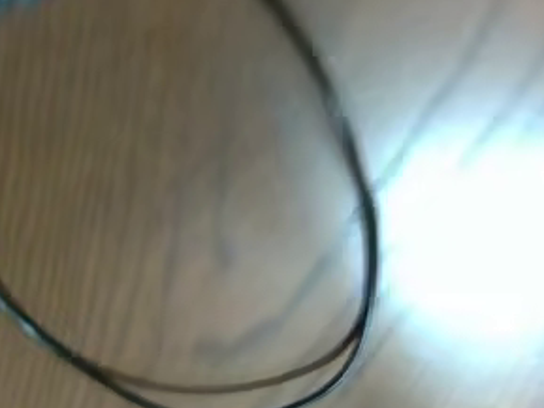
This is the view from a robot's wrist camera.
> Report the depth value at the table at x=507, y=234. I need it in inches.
10.8 inches.
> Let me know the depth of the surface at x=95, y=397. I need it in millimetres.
312 millimetres.
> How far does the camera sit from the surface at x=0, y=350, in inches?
11.7 inches.
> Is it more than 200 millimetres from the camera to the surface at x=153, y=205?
Yes.
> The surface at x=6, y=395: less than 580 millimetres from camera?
Yes.
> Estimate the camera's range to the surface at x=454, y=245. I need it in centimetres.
27.7 centimetres.
